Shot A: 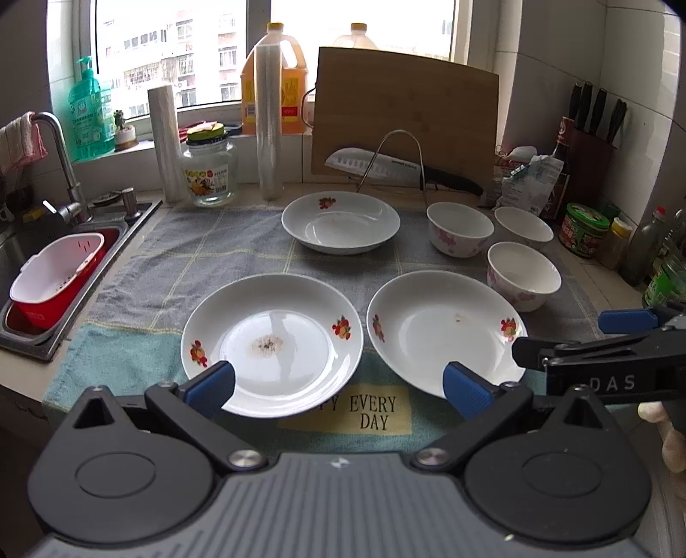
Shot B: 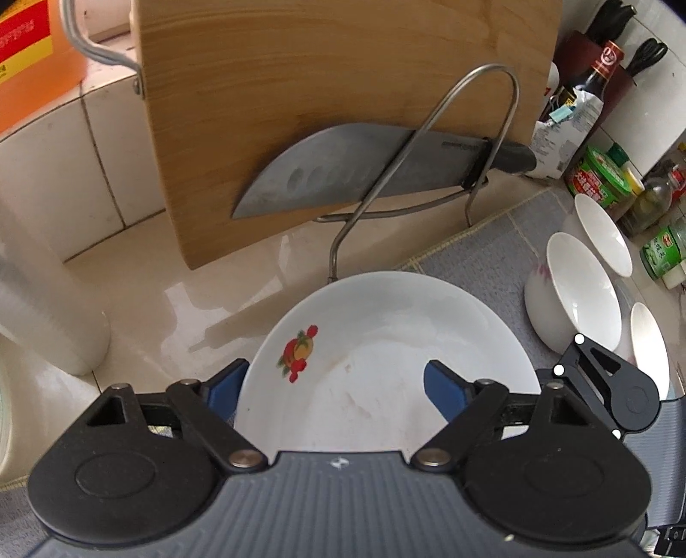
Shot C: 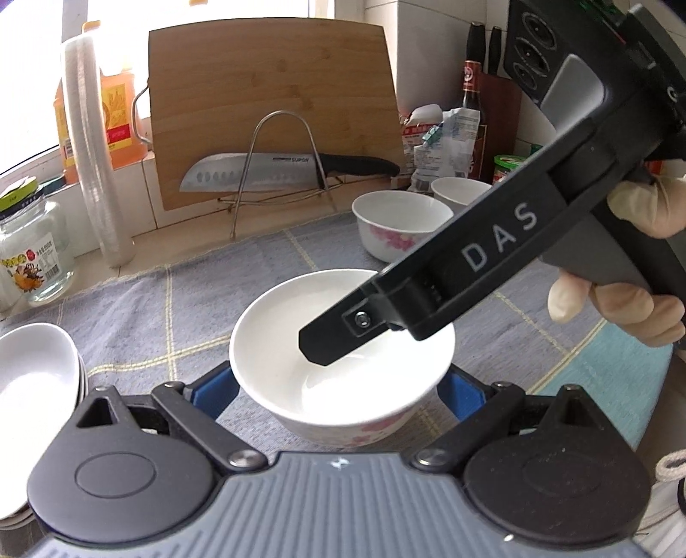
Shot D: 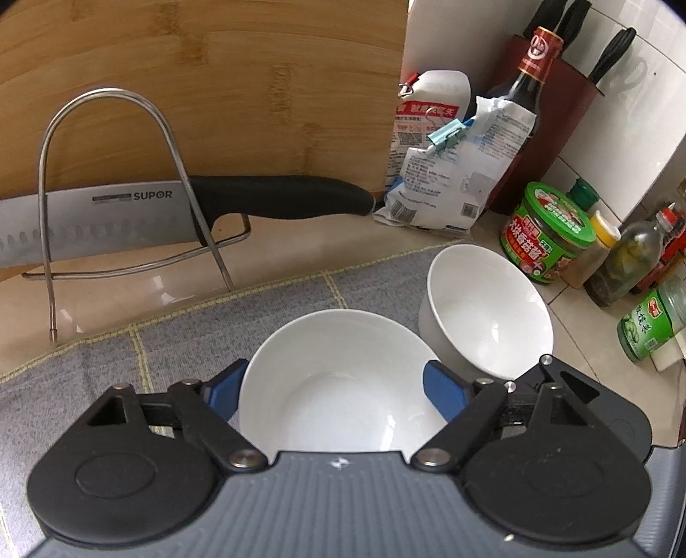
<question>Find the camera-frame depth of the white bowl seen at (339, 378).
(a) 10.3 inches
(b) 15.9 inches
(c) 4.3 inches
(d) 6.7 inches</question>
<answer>d</answer>
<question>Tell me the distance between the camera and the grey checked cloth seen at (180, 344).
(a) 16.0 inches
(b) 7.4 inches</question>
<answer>b</answer>
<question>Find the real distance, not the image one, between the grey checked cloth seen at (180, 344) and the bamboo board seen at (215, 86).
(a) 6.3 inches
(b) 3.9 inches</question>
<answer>a</answer>
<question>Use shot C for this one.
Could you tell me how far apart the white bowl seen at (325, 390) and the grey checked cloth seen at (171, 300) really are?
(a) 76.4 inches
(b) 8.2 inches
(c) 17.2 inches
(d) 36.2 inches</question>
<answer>b</answer>
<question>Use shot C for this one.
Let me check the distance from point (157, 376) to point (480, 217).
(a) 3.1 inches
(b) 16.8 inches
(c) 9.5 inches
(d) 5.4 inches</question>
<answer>c</answer>
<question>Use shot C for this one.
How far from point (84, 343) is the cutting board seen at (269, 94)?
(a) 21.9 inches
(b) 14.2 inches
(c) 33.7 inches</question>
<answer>b</answer>
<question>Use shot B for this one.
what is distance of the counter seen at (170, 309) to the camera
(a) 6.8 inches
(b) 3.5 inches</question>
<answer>a</answer>
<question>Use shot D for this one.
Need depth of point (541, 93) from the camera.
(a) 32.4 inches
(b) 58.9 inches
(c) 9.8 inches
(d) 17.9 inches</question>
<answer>c</answer>
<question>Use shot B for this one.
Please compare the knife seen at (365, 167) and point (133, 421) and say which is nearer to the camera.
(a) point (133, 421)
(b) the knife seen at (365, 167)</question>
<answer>a</answer>
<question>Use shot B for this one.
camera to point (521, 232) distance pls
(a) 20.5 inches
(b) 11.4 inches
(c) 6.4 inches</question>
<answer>b</answer>
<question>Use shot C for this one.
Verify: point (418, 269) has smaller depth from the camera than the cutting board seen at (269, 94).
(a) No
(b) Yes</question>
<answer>b</answer>
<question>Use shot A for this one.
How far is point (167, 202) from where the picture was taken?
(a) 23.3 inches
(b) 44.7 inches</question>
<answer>a</answer>
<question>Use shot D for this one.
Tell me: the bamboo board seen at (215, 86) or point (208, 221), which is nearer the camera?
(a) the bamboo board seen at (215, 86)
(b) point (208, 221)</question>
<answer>a</answer>
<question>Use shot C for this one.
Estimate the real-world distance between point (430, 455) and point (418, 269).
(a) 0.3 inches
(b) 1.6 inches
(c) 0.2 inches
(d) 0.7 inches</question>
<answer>b</answer>
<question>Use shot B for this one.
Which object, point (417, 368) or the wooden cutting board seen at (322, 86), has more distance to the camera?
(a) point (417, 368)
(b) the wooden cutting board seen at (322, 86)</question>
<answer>a</answer>
